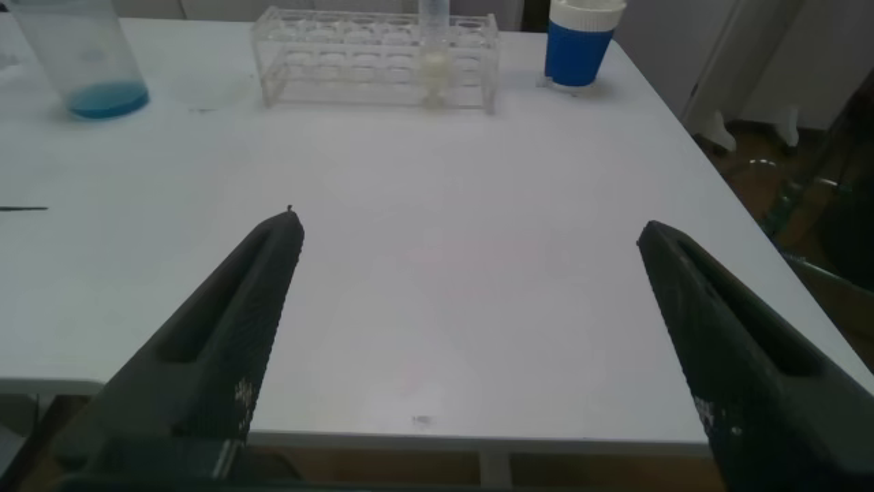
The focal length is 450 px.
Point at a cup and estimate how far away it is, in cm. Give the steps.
Position in the image: (583, 19)
Edges: (548, 40), (608, 45)
Apparent size = √((608 − 548)² + (45 − 40)²) = 60 px
Physical size ≈ 6.3 cm
Distance = focal length × physical size / apparent size = 450 × 6.3 / 60 = 47.2 cm
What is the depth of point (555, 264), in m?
0.312
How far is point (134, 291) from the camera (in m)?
0.284
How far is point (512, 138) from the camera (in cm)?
42.9
